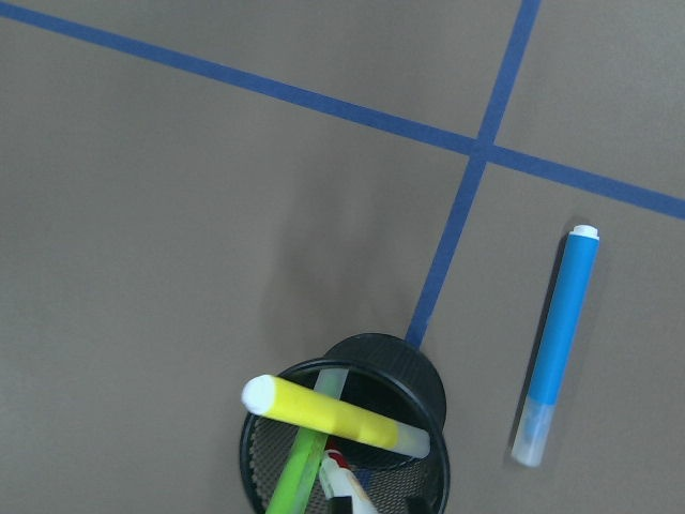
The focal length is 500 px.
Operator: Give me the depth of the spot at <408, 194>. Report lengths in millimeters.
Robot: 293 millimeters.
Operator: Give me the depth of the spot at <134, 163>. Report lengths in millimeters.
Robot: 334 millimeters.
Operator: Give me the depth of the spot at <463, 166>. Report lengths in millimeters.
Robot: 286 millimeters.
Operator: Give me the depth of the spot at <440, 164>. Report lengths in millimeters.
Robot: 289 millimeters.
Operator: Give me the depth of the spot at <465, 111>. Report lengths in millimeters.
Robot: 285 millimeters.
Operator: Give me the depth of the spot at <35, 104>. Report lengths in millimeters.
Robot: 351 millimeters.
